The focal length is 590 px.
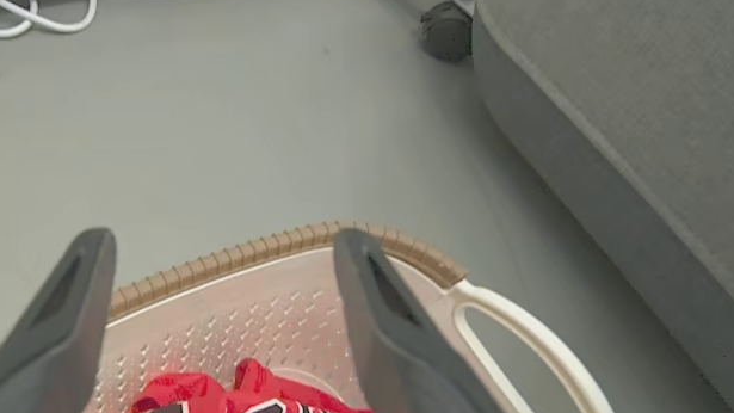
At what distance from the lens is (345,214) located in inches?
19.75

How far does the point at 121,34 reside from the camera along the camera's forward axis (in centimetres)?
52.9

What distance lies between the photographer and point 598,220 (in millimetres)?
502

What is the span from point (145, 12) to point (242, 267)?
0.401 metres

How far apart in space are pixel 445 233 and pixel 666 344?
200 millimetres

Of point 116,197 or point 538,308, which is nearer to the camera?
point 116,197

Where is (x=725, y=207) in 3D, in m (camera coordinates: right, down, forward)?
(0.215, 0.000, 0.404)

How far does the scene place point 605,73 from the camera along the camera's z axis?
0.443m

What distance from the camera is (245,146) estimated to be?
1.658 ft

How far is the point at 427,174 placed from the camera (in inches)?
22.16

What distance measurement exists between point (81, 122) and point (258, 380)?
0.929 ft

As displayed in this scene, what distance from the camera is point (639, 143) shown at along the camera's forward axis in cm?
43.7

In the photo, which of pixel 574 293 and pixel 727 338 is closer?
pixel 727 338

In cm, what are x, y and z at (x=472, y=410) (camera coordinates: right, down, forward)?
(1.1, 2.3, 6.9)

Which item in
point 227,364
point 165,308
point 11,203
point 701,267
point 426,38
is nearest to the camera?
point 165,308

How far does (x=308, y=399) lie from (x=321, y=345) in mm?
32

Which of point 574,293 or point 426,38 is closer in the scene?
point 574,293

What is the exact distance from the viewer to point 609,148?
17.95 inches

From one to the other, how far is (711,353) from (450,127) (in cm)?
28.6

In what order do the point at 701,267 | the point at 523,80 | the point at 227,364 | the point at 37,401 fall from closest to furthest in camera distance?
the point at 37,401 → the point at 227,364 → the point at 701,267 → the point at 523,80

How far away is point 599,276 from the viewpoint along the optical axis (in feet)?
1.840

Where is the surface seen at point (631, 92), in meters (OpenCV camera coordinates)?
(0.173, -0.076, 0.432)
